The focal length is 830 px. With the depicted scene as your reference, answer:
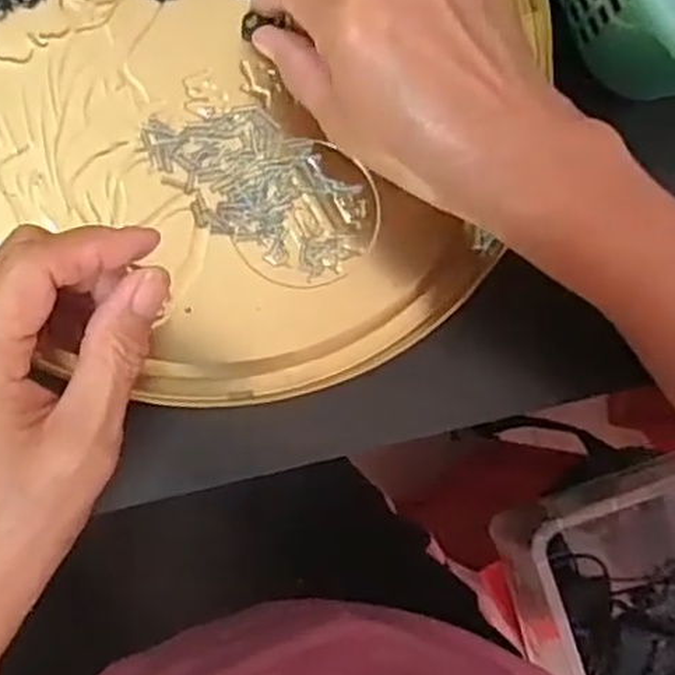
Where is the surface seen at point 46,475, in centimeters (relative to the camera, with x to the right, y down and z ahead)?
(-9.0, 4.3, 24.9)

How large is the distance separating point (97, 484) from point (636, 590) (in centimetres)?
69.5

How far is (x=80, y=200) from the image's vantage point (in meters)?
0.329

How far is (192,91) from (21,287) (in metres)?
0.144

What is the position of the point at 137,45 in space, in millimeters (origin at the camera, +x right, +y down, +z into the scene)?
(-86, -125, 340)

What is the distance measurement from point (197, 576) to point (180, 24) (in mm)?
408

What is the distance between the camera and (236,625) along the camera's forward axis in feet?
1.524

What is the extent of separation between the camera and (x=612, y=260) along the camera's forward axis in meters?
0.296

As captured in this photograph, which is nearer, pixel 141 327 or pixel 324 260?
pixel 141 327

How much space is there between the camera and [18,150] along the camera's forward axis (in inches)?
12.80

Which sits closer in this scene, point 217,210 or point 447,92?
point 447,92

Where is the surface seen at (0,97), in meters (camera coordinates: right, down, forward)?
(-0.140, -0.100, 0.323)

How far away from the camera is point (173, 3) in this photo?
346mm

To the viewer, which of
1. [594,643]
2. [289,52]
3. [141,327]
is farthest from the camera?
[594,643]

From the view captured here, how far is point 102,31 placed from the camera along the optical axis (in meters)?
0.336

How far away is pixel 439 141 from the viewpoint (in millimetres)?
291

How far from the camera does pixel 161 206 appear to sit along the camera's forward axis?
337 mm

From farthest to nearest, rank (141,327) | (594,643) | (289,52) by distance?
(594,643) > (289,52) > (141,327)

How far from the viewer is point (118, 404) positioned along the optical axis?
0.260 metres

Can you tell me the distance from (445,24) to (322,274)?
0.114 metres

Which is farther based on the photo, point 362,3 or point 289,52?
point 289,52

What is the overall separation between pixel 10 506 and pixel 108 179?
0.478ft

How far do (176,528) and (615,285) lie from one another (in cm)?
41.4
